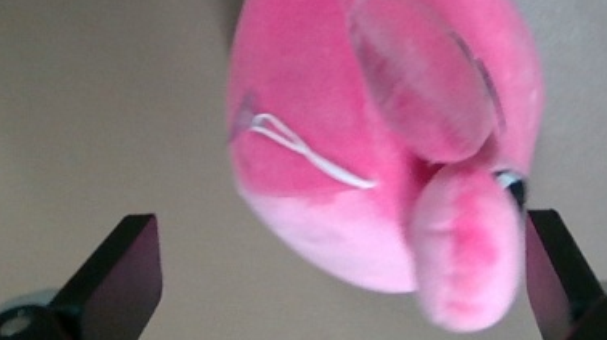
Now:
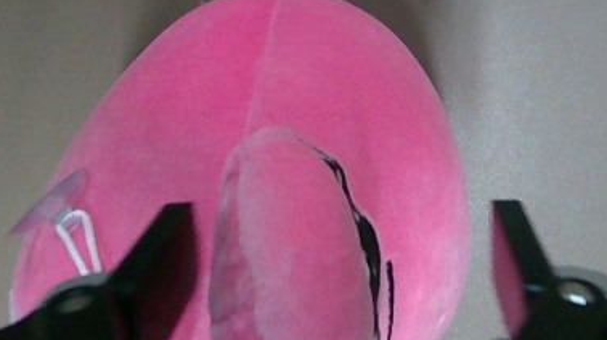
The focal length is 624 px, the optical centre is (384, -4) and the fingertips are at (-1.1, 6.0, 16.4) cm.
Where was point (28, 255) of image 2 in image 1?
[239, 157]
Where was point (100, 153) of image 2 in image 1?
[255, 75]
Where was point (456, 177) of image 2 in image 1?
out of view
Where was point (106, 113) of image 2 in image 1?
[243, 54]
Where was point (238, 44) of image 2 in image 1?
out of view
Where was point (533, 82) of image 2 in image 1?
out of view
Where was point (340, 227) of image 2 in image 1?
[432, 20]
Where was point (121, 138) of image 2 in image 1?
[264, 60]
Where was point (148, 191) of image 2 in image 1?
[301, 80]
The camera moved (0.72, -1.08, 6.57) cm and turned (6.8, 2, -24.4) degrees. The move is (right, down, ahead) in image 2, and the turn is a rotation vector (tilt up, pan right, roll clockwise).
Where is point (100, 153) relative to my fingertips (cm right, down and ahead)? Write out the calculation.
Match in image 1: (255, 75)
Lens distortion: small
Corrected for the turn = (255, 75) rotated by (-6.8, -2, 24.4) degrees = (193, 83)
Shift in x = 193 − 100 = 93 px
Pixels from centre = 193 − 384 = -191 px
Depth = (focal length × move right − pixels from centre × move ahead) ÷ shift = (624 × 0.72 − (-191) × 6.57) ÷ 93 = (449.28 − (-1254.87)) ÷ 93 = 1704.15 ÷ 93 = 18.3 cm
Right of the camera = (x − centre x) × depth ÷ focal length = (100 − 384) × 18.3 ÷ 624 = -8.3 cm
Down from the camera = (y − centre y) × depth ÷ focal length = (153 − (-4)) × 18.3 ÷ 624 = 4.6 cm
From the fingertips = (right, down, depth) − fingertips = (-8.3, 4.6, 18.3) − (-1.1, 6.0, 16.4) = (-7.2, -1.4, 1.9) cm
Between the fingers? no
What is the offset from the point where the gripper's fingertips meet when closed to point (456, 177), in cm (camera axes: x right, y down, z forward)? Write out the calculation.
Match in image 1: out of view, so can't triangulate
Depth ≈ 21.2 cm
Right of the camera = (x − centre x) × depth ÷ focal length = (456 − 384) × 21.2 ÷ 624 = 2.4 cm
Down from the camera = (y − centre y) × depth ÷ focal length = (177 − (-4)) × 21.2 ÷ 624 = 6.1 cm
From the fingertips = (right, down, depth) − fingertips = (2.4, 6.1, 21.2) − (-1.1, 6.0, 16.4) = (3.5, 0.1, 4.8) cm
Between the fingers? no
